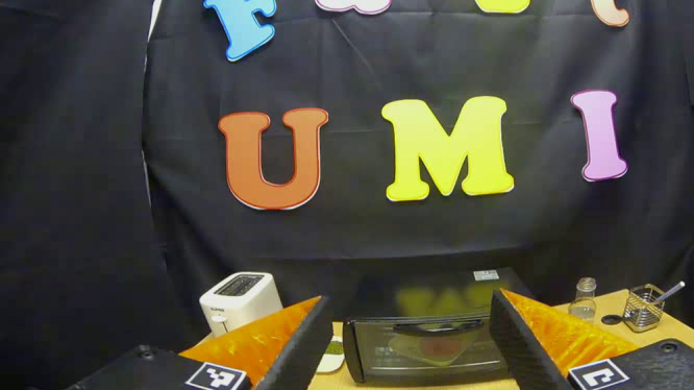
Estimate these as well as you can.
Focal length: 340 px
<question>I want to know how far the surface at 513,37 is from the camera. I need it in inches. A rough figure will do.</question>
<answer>30 inches</answer>
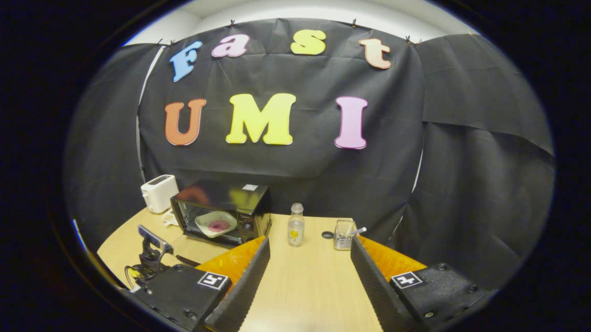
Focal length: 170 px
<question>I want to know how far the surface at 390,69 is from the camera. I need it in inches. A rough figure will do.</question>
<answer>27 inches</answer>
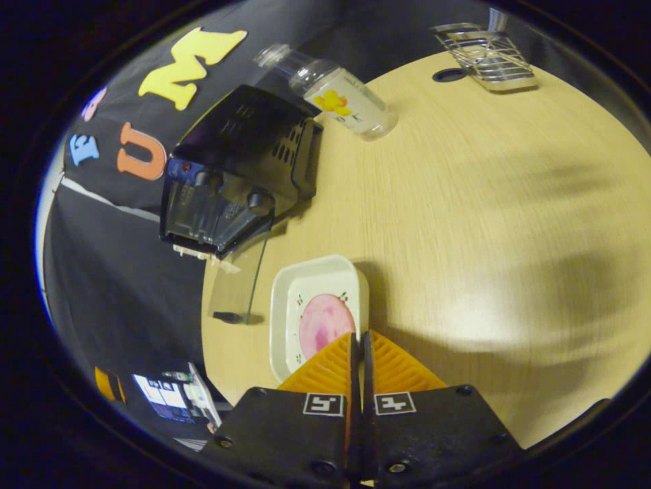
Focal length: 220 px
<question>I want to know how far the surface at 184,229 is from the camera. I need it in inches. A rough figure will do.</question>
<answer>16 inches</answer>
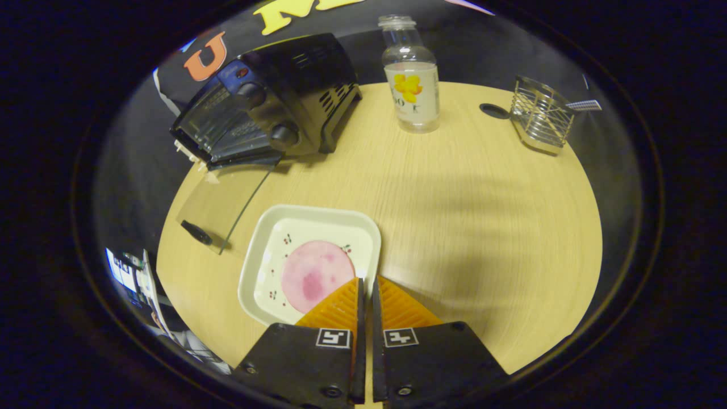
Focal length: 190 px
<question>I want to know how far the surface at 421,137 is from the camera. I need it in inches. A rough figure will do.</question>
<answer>8 inches</answer>
